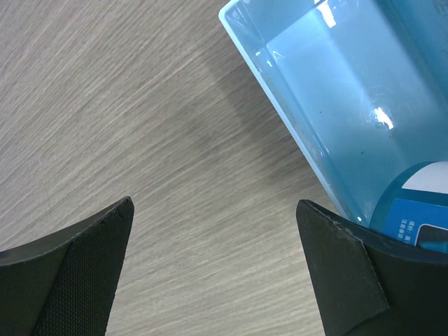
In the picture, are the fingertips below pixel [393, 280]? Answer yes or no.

no

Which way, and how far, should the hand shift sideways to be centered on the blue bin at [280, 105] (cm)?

right by 4cm

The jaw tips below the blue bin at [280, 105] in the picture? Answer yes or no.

yes

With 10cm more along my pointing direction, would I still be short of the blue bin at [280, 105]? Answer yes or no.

no

